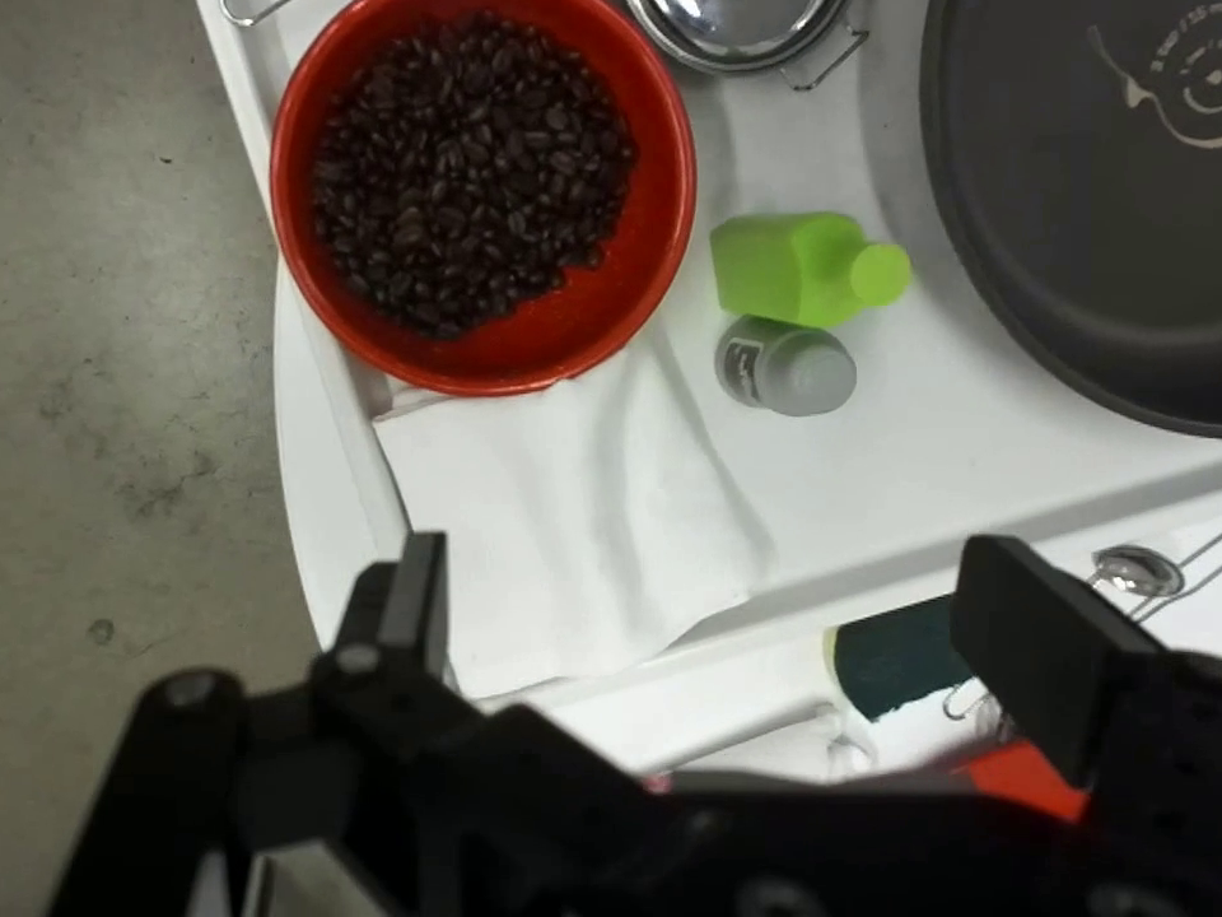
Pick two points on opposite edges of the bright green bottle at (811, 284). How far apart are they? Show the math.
Physical span ≈ 4.2 cm
Edges: (808, 213), (813, 329)
Apparent span = √((813 - 808)² + (329 - 213)²) = 116 px
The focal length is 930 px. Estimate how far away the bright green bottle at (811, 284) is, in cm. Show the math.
Distance = focal length × physical span / apparent span = 930 × 4.2 / 116 = 33.7 cm
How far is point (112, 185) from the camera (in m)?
1.105
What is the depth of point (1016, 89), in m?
0.410
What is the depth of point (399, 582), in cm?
13.6
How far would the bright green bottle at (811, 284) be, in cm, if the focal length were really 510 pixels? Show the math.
Distance = focal length × physical span / apparent span = 510 × 4.2 / 116 = 18.5 cm
